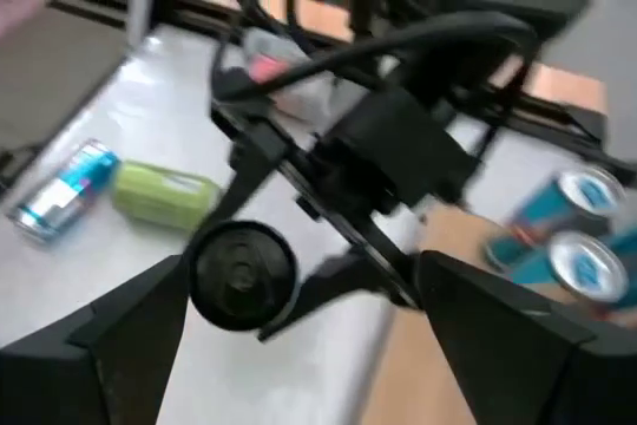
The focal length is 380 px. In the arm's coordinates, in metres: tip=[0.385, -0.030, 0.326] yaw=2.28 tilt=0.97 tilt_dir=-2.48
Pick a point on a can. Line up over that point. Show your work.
Can: at (576, 204)
Where the gripper would land: (253, 418)
Gap right in the image ≈ 0.255 m
Gap up in the image ≈ 0.137 m
Image right, in the arm's axes = (cos(yaw), sin(yaw)) = (cos(2.28), sin(2.28)) = (-0.651, 0.759)
Image up, in the arm's axes = (-sin(yaw), cos(yaw)) = (-0.759, -0.651)
Move = gap right × image right + gap up × image up = 0.255 × (-0.651, 0.759) + 0.137 × (-0.759, -0.651) = (-0.270, 0.104) m
New position = tip + move = (0.385, -0.030) + (-0.270, 0.104) = (0.115, 0.074) m
Length of the move = √((-0.270)² + 0.104²) = 0.289 m
Already lined up (within 0.02 m)? 0.289 ≥ 0.02, so no
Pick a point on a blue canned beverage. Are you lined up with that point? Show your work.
Blue canned beverage: at (578, 265)
Where the gripper would land: (253, 418)
Gap right in the image ≈ 0.233 m
Gap up in the image ≈ 0.083 m
Image right, in the arm's axes = (cos(yaw), sin(yaw)) = (cos(2.28), sin(2.28)) = (-0.651, 0.759)
Image up, in the arm's axes = (-sin(yaw), cos(yaw)) = (-0.759, -0.651)
Move = gap right × image right + gap up × image up = 0.233 × (-0.651, 0.759) + 0.083 × (-0.759, -0.651) = (-0.215, 0.123) m
New position = tip + move = (0.385, -0.030) + (-0.215, 0.123) = (0.170, 0.093) m
Length of the move = √((-0.215)² + 0.123²) = 0.248 m
Lined up (within 0.02 m)? 0.248 ≥ 0.02, so no
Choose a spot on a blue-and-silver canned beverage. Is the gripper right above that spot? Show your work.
Blue-and-silver canned beverage: at (53, 204)
Where the gripper would land: (253, 418)
Gap right in the image ≈ -0.239 m
Gap up in the image ≈ 0.208 m
Image right, in the arm's axes = (cos(yaw), sin(yaw)) = (cos(2.28), sin(2.28)) = (-0.651, 0.759)
Image up, in the arm's axes = (-sin(yaw), cos(yaw)) = (-0.759, -0.651)
Move = gap right × image right + gap up × image up = -0.239 × (-0.651, 0.759) + 0.208 × (-0.759, -0.651) = (-0.002, -0.317) m
New position = tip + move = (0.385, -0.030) + (-0.002, -0.317) = (0.383, -0.347) m
Length of the move = √((-0.002)² + (-0.317)²) = 0.317 m
Lined up (within 0.02 m)? 0.317 ≥ 0.02, so no
